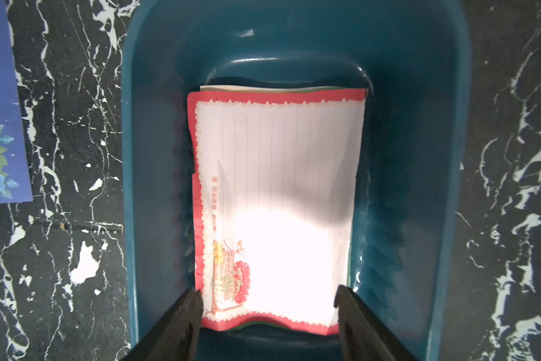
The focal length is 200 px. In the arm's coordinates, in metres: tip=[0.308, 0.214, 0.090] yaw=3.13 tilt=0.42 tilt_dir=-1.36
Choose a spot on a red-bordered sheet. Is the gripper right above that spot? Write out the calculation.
Red-bordered sheet: at (277, 186)
Where the gripper would land: (278, 249)
Gap right in the picture ~ -0.001 m
Gap up in the picture ~ 0.044 m
Picture right, in the arm's axes = (cos(yaw), sin(yaw)) = (cos(3.13), sin(3.13)) = (-1.000, 0.012)
Picture up, in the arm's axes = (-sin(yaw), cos(yaw)) = (-0.012, -1.000)
Move = gap right * picture right + gap up * picture up = -0.001 * (-1.000, 0.012) + 0.044 * (-0.012, -1.000) = (0.000, -0.044) m
New position = tip + move = (0.308, 0.214) + (0.000, -0.044) = (0.308, 0.170) m
Length of the move = sqrt(0.000**2 + (-0.044)**2) = 0.044 m
Lined up (within 0.02 m)? 0.044 >= 0.02, so no
